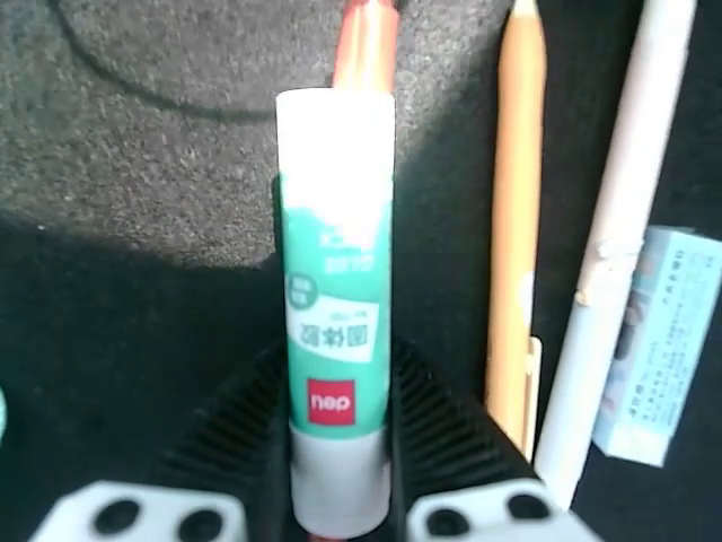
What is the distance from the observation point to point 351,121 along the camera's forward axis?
10.3 centimetres

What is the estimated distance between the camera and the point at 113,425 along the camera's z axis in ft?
0.48

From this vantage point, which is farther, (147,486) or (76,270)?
(76,270)

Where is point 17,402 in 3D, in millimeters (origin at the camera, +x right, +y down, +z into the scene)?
(-102, 37, 145)

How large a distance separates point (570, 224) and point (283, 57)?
90 mm

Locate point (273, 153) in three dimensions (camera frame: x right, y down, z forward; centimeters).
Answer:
(-2.8, -3.2, 13.8)

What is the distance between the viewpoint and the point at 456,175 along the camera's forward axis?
0.14m

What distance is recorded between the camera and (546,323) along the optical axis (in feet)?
0.48

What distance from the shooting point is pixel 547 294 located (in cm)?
14.5

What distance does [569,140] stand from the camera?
0.456ft

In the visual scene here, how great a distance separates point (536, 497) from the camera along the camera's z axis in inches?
3.25

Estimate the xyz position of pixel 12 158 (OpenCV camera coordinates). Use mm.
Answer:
(-97, -30, 136)

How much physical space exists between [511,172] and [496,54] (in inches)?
1.30

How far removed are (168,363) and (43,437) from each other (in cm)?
4.3

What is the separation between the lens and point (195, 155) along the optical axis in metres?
0.14

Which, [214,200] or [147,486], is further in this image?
[214,200]

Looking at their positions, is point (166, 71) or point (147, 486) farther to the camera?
point (166, 71)

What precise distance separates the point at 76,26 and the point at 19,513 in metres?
0.14

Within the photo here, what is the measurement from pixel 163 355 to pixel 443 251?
8.4cm

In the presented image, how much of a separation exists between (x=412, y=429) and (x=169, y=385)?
0.08m

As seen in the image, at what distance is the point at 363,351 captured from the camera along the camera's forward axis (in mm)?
113
